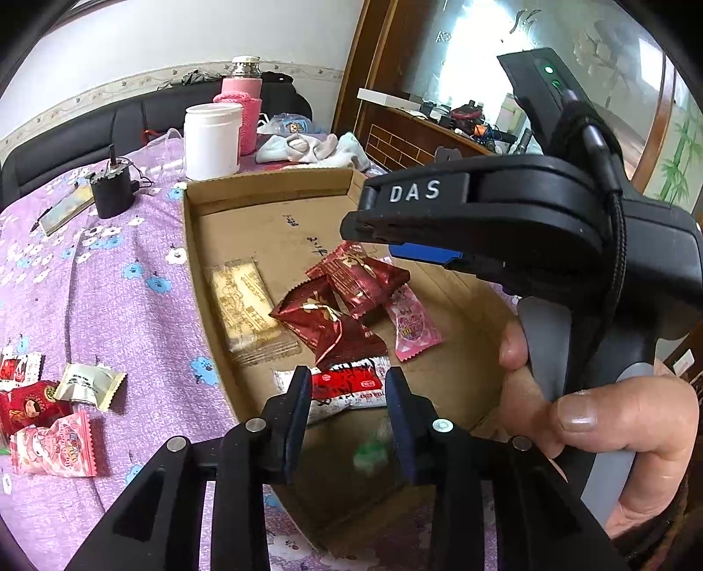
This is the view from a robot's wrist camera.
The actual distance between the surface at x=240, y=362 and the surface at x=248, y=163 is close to 0.35 metres.
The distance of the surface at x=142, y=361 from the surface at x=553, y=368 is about 0.22 metres.
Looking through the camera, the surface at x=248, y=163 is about 0.37 metres away.
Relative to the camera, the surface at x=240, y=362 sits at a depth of 0.15 metres.
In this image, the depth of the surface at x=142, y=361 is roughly 0.14 metres.
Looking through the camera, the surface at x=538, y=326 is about 0.08 metres away.
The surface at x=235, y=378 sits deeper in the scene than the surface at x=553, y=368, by 0.07 metres.
